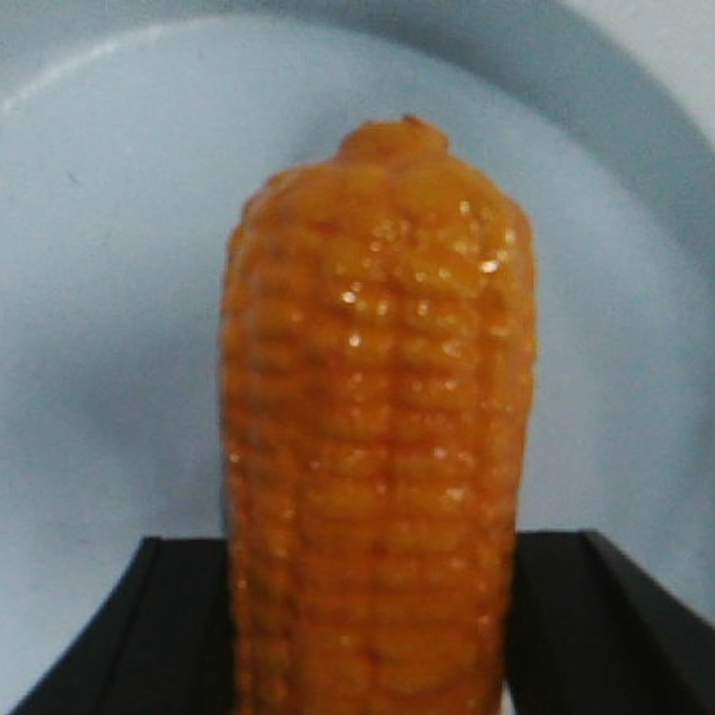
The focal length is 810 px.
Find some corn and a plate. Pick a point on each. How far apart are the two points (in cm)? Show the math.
Corn: at (380, 309), depth ≈ 9.1 cm
Plate: at (50, 160), depth ≈ 15.2 cm
Difference in the image plane ≈ 6.8 cm
Depth difference = 15.2 − 9.1 = 6.1 cm
Total distance = √(difference in the image plane² + depth difference²) = √(6.8² + 6.1²) = 9.1 cm
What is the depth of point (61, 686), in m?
0.08
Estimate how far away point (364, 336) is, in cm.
9.1
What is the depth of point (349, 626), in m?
0.10
